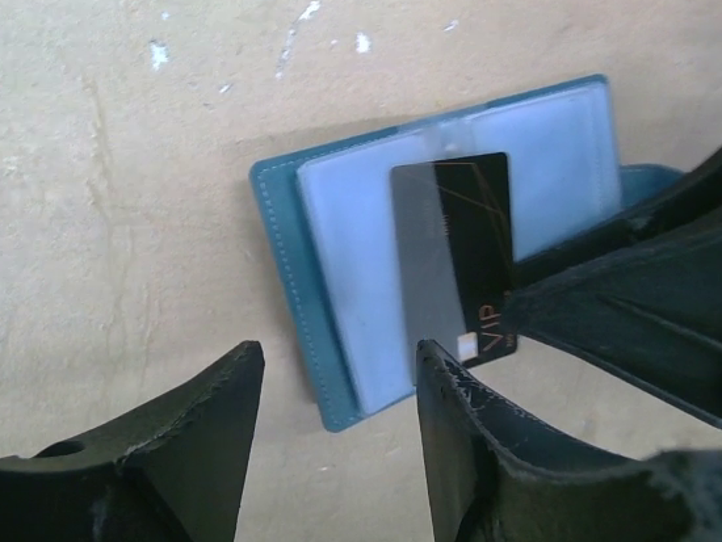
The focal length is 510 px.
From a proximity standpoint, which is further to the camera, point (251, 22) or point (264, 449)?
point (264, 449)

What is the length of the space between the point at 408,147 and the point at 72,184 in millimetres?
114

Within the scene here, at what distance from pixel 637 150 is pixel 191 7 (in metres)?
0.198

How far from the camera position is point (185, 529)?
0.082 meters

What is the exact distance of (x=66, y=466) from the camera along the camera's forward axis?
6.0 centimetres

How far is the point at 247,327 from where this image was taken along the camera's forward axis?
193mm

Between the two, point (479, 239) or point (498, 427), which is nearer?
point (498, 427)

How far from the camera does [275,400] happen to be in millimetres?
202

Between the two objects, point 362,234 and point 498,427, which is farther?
point 362,234

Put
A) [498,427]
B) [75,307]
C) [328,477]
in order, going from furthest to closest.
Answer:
[328,477] → [75,307] → [498,427]

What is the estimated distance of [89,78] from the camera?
0.162m

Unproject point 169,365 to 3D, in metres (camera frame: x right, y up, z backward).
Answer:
(-0.070, -0.034, -0.187)

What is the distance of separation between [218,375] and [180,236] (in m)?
0.083

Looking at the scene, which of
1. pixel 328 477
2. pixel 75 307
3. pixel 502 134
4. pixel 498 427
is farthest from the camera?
pixel 328 477

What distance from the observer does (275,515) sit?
0.211 metres

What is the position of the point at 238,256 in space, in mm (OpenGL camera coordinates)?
(-45, 5, -187)

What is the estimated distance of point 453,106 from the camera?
0.201 metres

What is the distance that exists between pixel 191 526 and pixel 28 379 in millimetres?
123

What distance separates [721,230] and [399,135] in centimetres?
10.5

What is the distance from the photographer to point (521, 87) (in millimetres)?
209

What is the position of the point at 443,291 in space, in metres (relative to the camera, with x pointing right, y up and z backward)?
(0.032, -0.008, -0.198)

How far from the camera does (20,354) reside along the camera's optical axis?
6.72 inches

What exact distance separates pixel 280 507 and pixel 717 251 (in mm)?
184
